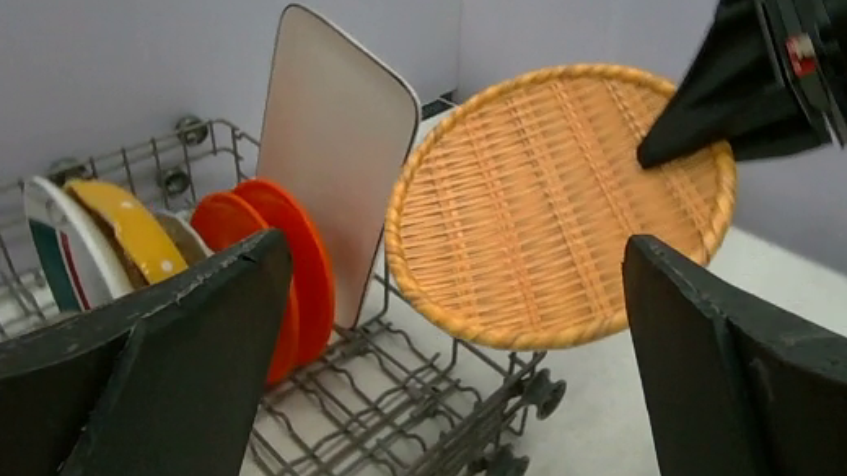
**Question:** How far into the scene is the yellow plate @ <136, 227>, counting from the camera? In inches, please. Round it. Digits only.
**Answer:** 14

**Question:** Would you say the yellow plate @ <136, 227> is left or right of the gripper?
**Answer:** left

